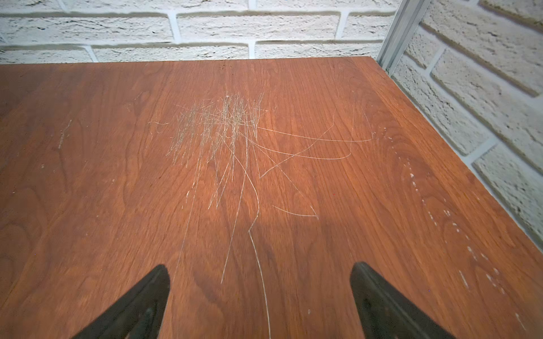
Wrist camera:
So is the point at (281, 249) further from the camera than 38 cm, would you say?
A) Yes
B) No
B
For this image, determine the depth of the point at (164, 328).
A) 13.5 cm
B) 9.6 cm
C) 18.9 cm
A
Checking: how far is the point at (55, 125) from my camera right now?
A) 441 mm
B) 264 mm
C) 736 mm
B
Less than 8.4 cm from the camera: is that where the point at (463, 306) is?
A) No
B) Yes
A
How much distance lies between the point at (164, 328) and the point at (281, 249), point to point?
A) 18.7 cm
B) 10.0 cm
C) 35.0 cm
B
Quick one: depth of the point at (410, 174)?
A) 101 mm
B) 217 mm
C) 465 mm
B
